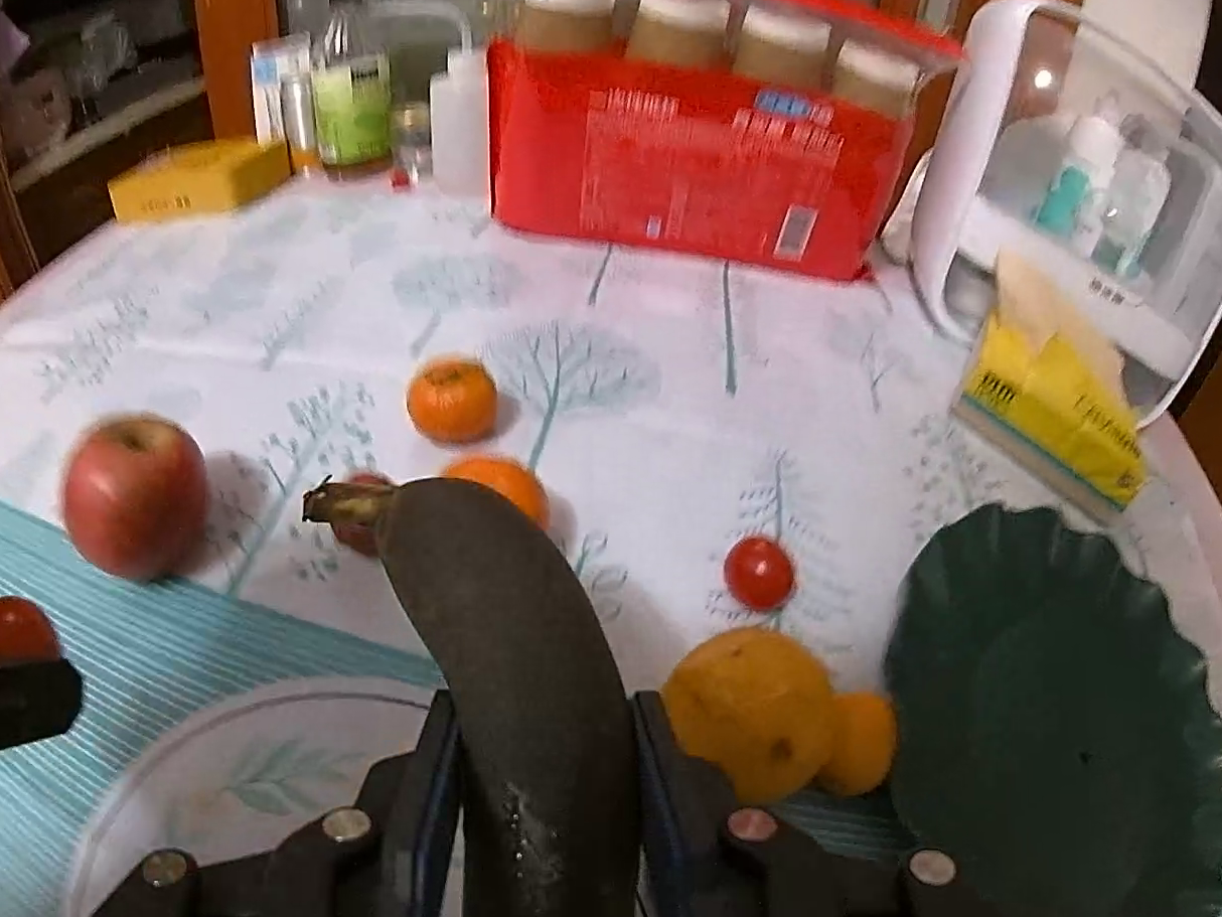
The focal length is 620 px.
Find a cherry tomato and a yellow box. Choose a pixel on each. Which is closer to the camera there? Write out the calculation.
Cherry tomato: pixel (758, 572), depth: about 21.1 cm
Yellow box: pixel (197, 179), depth: about 42.6 cm
Compare the depths: 21.1 < 42.6
Closer to the camera: cherry tomato
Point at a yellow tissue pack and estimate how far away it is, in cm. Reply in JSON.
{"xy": [1058, 409], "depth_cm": 25.4}
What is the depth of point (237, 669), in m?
0.199
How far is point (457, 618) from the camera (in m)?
0.113
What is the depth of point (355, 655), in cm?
20.7
